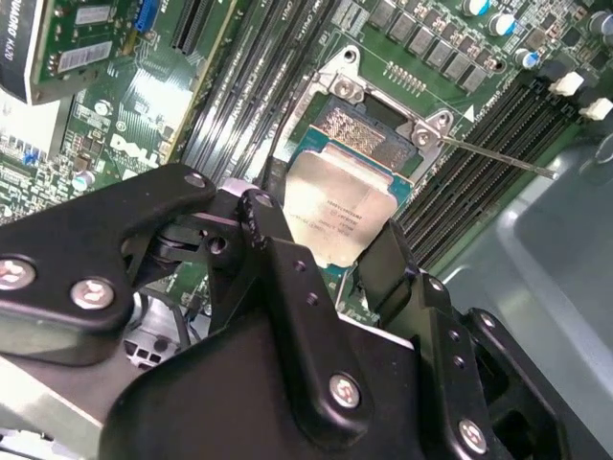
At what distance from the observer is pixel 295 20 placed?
0.548 feet

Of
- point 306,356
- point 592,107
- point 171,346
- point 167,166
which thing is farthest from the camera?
point 171,346

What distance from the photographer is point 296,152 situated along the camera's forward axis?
133mm

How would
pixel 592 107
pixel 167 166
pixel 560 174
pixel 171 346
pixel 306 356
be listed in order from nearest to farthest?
pixel 306 356 < pixel 167 166 < pixel 592 107 < pixel 560 174 < pixel 171 346

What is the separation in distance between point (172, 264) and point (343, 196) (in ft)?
0.220

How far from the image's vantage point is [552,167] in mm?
199

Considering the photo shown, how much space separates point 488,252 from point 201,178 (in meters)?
0.172

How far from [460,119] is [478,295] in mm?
94

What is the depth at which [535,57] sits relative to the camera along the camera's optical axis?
16.6 cm

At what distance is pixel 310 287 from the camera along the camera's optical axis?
0.268 feet

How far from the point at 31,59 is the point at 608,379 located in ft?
0.713

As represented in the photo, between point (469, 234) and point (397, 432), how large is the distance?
6.99 inches

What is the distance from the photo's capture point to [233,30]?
157mm

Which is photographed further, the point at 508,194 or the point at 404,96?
the point at 508,194

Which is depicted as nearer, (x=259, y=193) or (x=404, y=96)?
(x=259, y=193)

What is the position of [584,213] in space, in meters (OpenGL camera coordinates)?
(0.129, 0.007, -0.173)

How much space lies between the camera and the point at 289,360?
0.217 ft

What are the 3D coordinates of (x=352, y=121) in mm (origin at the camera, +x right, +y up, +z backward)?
(24, 53, -188)

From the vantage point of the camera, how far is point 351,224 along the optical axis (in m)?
0.147

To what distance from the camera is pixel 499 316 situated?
186 millimetres

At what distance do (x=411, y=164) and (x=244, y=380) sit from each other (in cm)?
16.3

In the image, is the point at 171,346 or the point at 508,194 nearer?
the point at 508,194

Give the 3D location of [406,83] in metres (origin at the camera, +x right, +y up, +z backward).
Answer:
(0.049, 0.069, -0.181)
